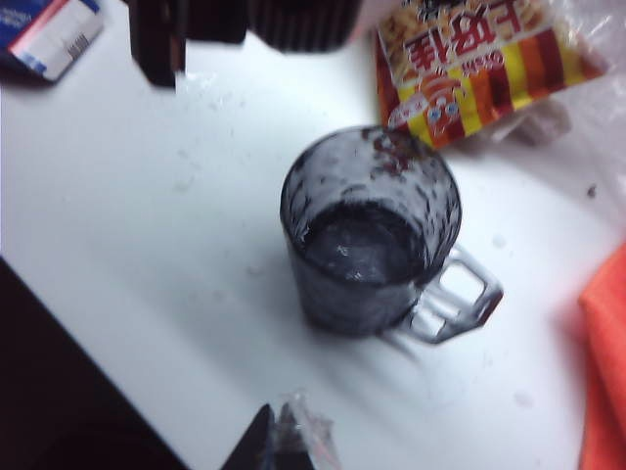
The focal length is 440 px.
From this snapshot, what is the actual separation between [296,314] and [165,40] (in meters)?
0.169

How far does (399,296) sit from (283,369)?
0.316 feet

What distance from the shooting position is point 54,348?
0.261 meters

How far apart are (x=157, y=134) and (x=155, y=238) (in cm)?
8.3

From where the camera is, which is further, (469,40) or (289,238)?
(469,40)

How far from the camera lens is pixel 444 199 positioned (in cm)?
20.2

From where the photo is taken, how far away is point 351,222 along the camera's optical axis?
0.893ft

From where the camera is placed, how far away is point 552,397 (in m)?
0.248

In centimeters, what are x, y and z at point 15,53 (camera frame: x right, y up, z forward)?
(-21.9, 13.0, 32.1)

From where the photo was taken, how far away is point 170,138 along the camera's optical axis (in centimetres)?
32.3

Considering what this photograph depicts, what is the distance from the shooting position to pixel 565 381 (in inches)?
9.89

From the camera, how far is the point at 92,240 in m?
0.290

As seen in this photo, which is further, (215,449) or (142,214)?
(142,214)

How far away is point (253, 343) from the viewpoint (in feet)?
0.857

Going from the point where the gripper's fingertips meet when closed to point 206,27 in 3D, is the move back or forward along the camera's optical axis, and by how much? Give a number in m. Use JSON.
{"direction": "forward", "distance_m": 0.043}

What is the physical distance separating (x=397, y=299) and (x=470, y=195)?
13.5 centimetres

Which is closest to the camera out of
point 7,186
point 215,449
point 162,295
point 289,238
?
point 289,238

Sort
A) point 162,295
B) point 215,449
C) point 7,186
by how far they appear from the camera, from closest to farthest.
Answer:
point 215,449, point 162,295, point 7,186

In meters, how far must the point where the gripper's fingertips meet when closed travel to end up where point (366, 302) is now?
0.104

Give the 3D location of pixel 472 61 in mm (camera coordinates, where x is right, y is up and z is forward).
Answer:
(98, 110, 284)

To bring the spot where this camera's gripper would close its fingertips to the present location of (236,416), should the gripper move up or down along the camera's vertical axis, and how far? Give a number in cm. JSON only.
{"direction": "down", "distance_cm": 6.3}

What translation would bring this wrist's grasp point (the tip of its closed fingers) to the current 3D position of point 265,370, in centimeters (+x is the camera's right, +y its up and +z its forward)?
(-2.1, -4.1, 15.9)

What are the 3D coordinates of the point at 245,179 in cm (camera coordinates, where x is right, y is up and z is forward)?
(-5.0, 3.7, 30.8)

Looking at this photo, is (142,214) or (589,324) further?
(142,214)

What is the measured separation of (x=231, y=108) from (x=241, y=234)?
0.105 m

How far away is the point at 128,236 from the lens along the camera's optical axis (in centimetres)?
29.1

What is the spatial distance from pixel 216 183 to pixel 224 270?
6.5cm
